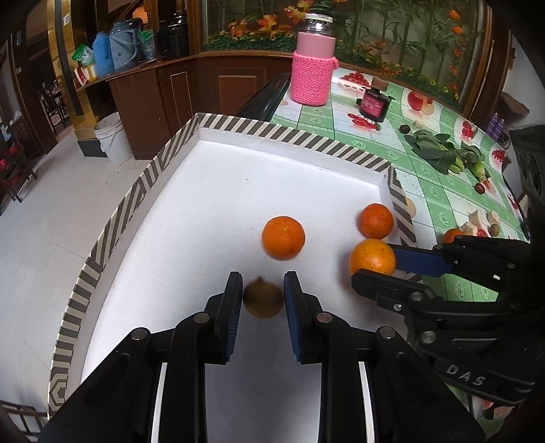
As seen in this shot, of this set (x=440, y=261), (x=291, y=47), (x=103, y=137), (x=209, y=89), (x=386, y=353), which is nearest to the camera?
(x=386, y=353)

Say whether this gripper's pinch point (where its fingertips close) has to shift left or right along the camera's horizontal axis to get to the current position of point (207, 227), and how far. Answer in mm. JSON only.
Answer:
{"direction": "left", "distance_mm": 43}

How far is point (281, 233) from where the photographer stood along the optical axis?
5.49 inches

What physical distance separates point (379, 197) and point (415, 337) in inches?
6.85

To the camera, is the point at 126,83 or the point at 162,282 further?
the point at 126,83

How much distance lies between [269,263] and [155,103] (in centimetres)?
132.7

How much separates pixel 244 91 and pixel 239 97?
5.5 cm

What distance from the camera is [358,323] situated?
128 millimetres

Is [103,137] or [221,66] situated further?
[103,137]

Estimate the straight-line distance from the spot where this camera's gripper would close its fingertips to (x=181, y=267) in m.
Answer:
0.058

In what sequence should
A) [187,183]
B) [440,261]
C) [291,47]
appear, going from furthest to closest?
[291,47]
[187,183]
[440,261]

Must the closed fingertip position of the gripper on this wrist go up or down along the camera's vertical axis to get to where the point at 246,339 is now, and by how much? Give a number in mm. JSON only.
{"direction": "down", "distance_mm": 38}

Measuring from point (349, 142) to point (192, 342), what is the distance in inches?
12.07

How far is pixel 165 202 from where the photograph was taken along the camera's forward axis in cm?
16.8

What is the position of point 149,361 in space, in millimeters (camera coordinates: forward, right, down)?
(56, -41, 50)

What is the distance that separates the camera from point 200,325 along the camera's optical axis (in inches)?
2.84

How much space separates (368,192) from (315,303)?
16.4cm

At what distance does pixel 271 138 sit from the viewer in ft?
0.678

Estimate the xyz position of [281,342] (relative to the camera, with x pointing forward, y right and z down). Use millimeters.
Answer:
(119, 12, 77)

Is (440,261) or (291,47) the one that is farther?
(291,47)

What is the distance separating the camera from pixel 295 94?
0.339 meters

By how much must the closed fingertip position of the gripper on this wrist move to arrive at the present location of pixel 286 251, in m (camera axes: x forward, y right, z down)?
(0.010, 0.017, -0.016)

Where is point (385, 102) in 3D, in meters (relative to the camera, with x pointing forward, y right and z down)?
(0.301, 0.235, -0.230)

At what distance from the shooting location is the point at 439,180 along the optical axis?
0.247m

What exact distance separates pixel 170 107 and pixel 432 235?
139.3 cm

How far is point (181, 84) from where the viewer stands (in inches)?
39.17

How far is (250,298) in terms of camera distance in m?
0.122
